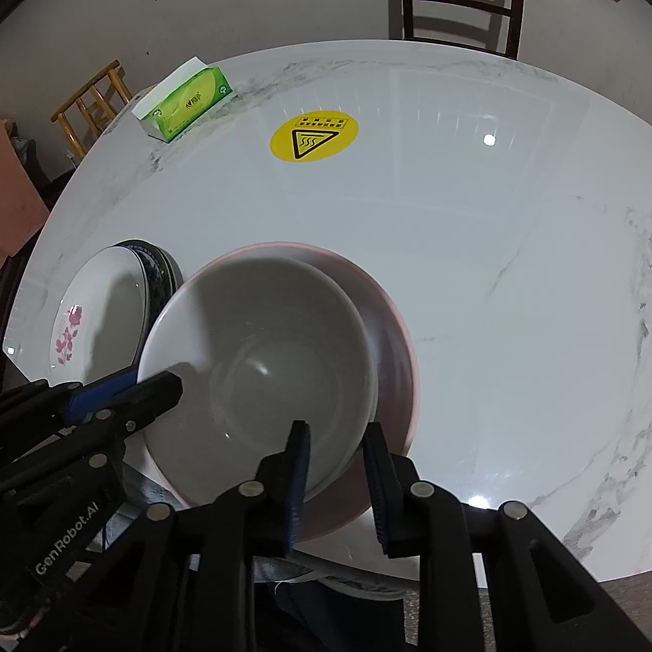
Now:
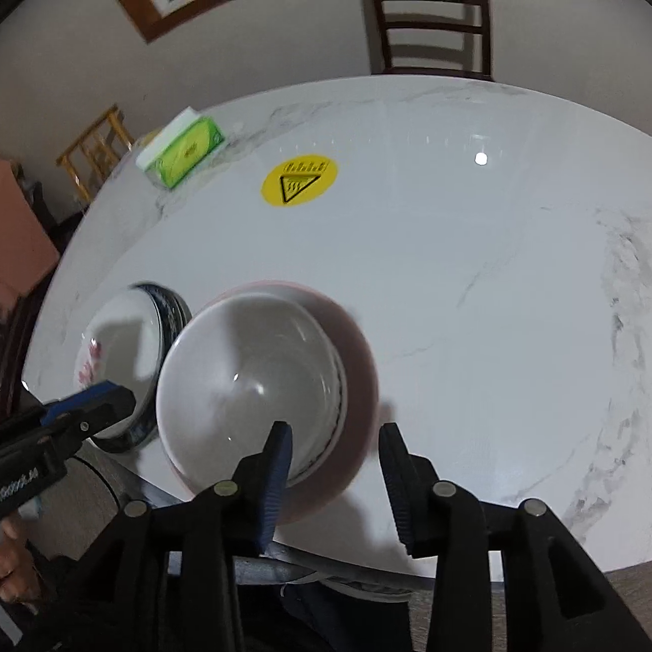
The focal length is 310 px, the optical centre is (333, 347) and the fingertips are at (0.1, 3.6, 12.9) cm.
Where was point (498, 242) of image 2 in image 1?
[522, 233]
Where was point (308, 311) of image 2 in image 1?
[329, 277]
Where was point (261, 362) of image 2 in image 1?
[265, 340]
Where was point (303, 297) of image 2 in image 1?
[321, 260]
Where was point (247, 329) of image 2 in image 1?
[252, 299]
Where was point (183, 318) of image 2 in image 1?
[172, 282]
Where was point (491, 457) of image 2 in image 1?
[502, 462]
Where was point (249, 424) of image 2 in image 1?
[248, 411]
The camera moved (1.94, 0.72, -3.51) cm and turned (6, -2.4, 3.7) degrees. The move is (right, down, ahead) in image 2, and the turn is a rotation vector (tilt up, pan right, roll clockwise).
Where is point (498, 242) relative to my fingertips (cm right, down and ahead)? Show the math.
Same point in image 1: (522, 233)
Lens distortion: too large to triangulate
Depth ≈ 25.0 cm
Right of the camera ≈ 15.6 cm
Down from the camera ≈ -9.9 cm
From the fingertips = (right, down, depth) − fingertips = (15.6, -9.9, 25.0) − (0.1, 3.6, 12.9) = (15.5, -13.5, 12.1) cm
Between the fingers? no
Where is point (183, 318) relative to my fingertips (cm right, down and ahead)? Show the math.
Same point in image 1: (172, 282)
Lens distortion: too large to triangulate
Depth ≈ 28.0 cm
Right of the camera ≈ -14.9 cm
Down from the camera ≈ -2.8 cm
From the fingertips = (right, down, depth) − fingertips = (-14.9, -2.8, 28.0) − (0.1, 3.6, 12.9) = (-15.0, -6.4, 15.1) cm
Between the fingers? no
